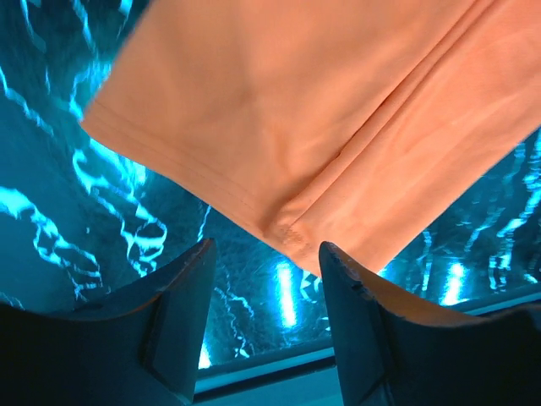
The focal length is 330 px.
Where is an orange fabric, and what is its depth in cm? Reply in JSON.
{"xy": [331, 120], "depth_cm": 18.5}
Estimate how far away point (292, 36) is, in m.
0.16
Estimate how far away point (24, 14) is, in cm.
14.1
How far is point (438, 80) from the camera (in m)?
0.18
